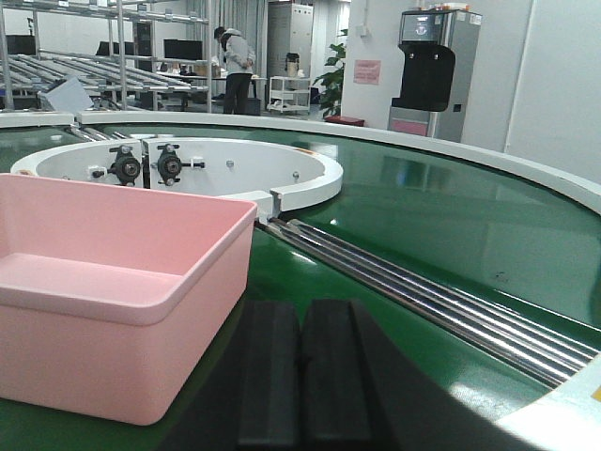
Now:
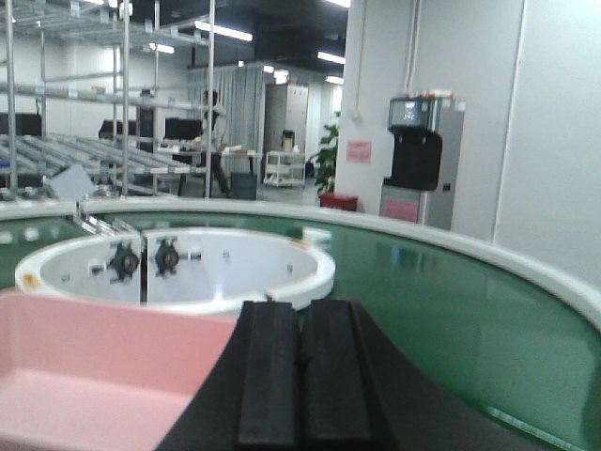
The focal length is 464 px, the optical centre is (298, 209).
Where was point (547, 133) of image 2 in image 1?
[566, 48]
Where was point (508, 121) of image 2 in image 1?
[526, 35]
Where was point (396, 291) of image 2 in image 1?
[403, 194]
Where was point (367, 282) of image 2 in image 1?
[373, 186]
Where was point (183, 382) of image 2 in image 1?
[184, 263]
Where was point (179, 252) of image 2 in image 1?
[182, 158]
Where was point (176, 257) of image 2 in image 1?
[178, 164]
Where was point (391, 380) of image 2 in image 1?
on the gripper
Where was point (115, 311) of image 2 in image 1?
[113, 191]
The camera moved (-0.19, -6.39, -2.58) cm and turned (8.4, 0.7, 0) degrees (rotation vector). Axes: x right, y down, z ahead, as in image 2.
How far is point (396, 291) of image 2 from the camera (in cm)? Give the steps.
Same point in image 1: (403, 194)
Lens distortion: small
Without the rotation = (403, 194) rotated by (-8.4, -0.7, 0) degrees = (398, 262)
Shift in y = 262 - 291 = -29 px
Pixels from centre = 262 - 209 = 53 px
Depth = (focal length * move down - pixels from centre * move ahead) / shift = (464 * (-6.39) - 53 * (-2.58)) / (-29) = (-2964.96 - (-136.74)) / (-29) = -2828.22 / (-29) = 97.5 cm
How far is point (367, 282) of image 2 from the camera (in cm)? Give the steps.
Same point in image 1: (373, 186)
Lens distortion: small
Without the rotation = (373, 186) rotated by (-8.4, -0.7, 0) degrees = (367, 254)
Shift in y = 254 - 282 = -28 px
Pixels from centre = 254 - 209 = 45 px
Depth = (focal length * move down - pixels from centre * move ahead) / shift = (464 * (-6.39) - 45 * (-2.58)) / (-28) = (-2964.96 - (-116.1)) / (-28) = -2848.86 / (-28) = 101.7 cm
